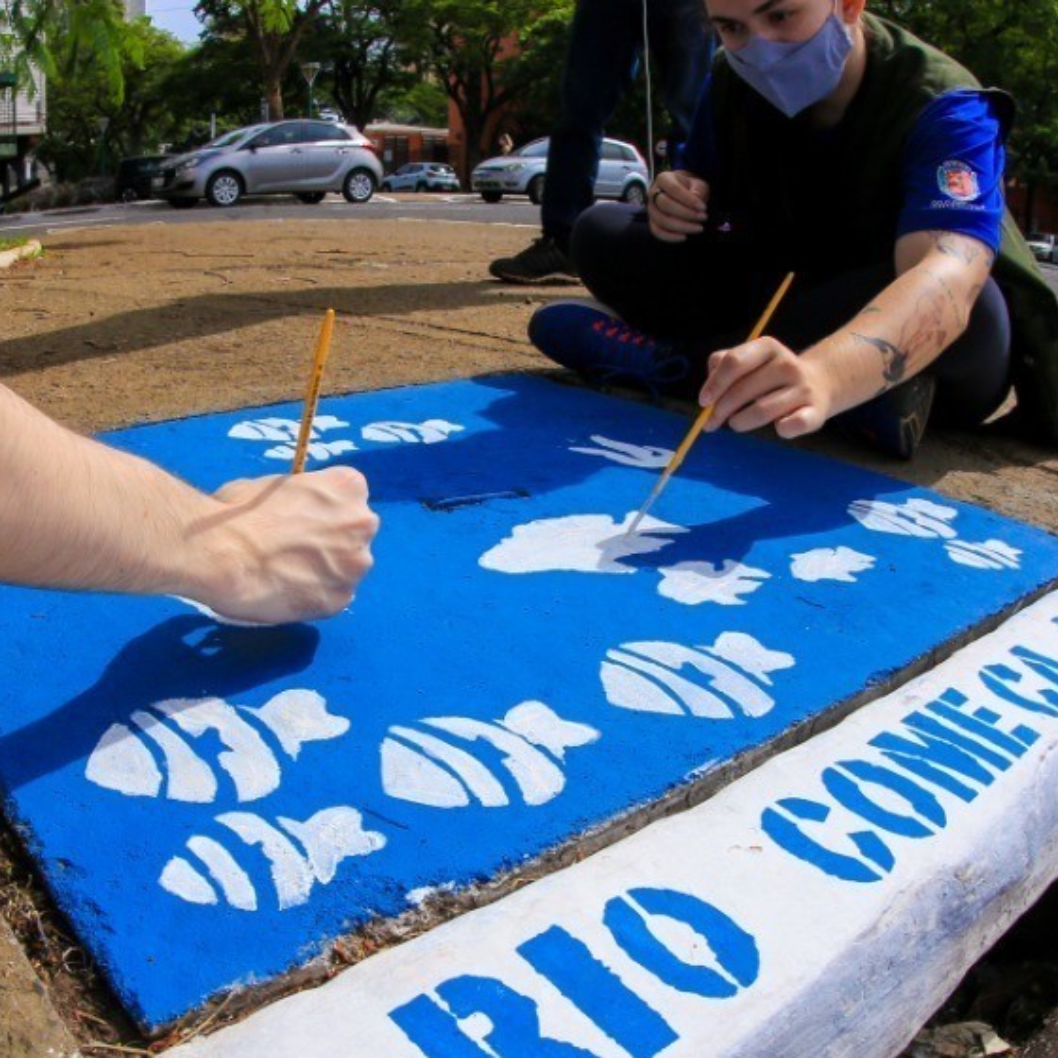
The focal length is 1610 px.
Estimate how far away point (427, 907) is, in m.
0.879
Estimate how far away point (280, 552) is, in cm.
96.7
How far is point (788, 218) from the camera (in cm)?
167.6
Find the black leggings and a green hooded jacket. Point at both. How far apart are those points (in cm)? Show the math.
Black leggings: at (743, 286), depth: about 171.5 cm
Green hooded jacket: at (875, 204), depth: about 158.0 cm
Difference across the image: about 12.4 cm
Depth difference = 171.5 - 158.0 = 13.5 cm
Distance = sqrt(difference across the image^2 + depth difference^2) = sqrt(12.4^2 + 13.5^2) = 18.3 cm
